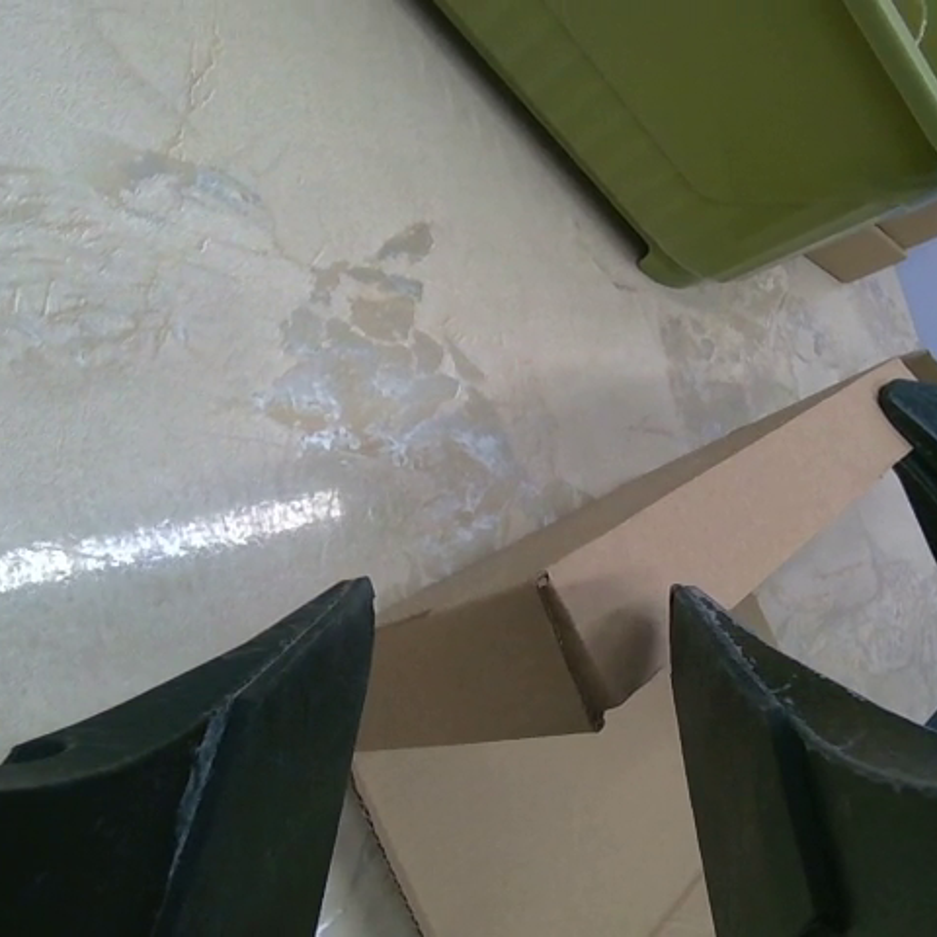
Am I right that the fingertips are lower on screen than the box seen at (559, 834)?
No.

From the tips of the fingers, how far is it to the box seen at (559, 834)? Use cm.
Distance is 16.9 cm.

